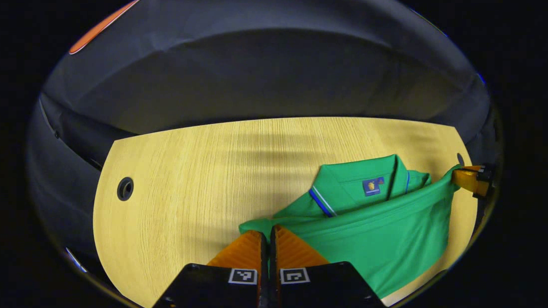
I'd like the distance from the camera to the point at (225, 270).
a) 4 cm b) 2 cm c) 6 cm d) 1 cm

c

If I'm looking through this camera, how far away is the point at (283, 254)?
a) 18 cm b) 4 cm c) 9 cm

c

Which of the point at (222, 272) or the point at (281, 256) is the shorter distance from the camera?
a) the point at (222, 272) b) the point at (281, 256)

a

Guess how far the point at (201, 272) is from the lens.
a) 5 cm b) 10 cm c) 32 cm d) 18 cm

a

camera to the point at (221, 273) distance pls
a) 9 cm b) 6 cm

b

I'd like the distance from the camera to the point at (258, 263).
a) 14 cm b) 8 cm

b

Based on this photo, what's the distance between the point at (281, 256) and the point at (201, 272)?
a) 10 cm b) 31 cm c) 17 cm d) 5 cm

d

